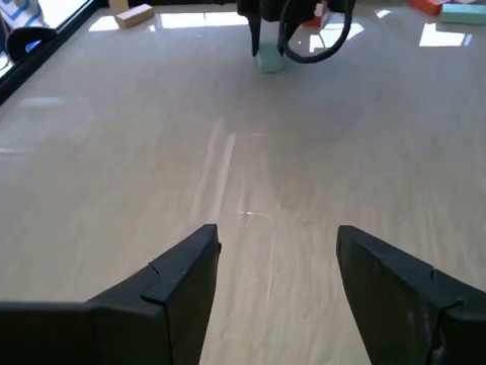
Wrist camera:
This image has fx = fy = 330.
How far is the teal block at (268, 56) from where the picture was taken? Somewhere near 17.5 inches.
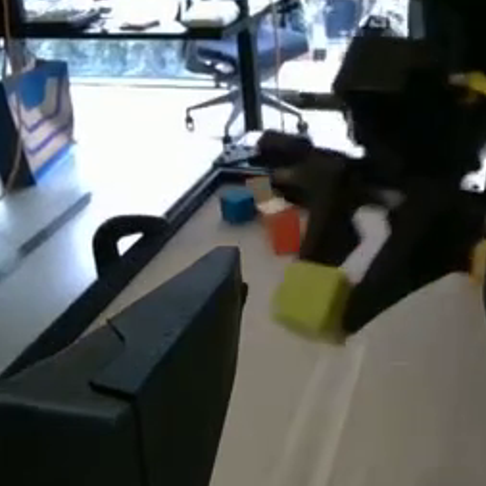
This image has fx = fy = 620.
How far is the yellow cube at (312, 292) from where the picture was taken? Somewhere near 11.9 inches.
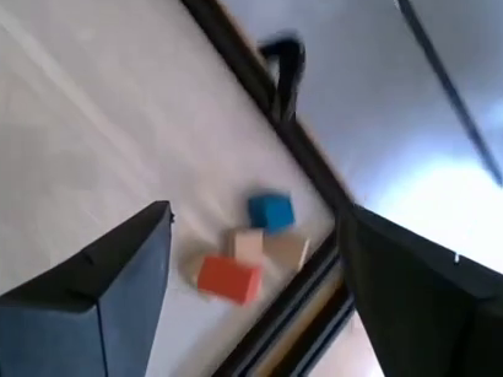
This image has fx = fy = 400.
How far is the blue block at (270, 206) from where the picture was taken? Somewhere near 14.8 inches.
